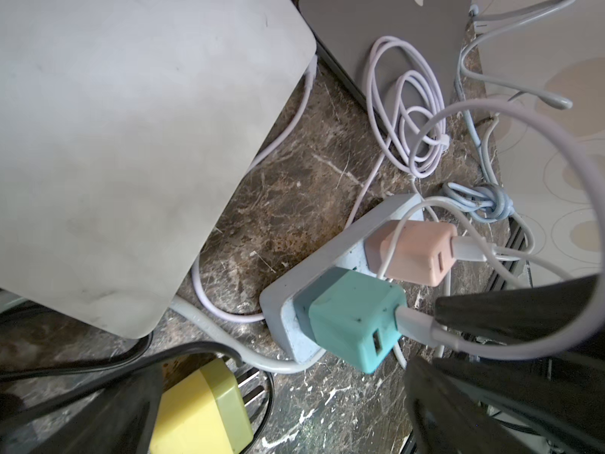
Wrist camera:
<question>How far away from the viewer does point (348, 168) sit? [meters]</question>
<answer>0.227</answer>
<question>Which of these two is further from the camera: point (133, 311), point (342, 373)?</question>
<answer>point (342, 373)</answer>
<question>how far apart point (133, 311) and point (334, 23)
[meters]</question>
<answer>0.227</answer>
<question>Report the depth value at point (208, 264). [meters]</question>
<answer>0.147</answer>
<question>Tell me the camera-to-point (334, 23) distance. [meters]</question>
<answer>0.199</answer>
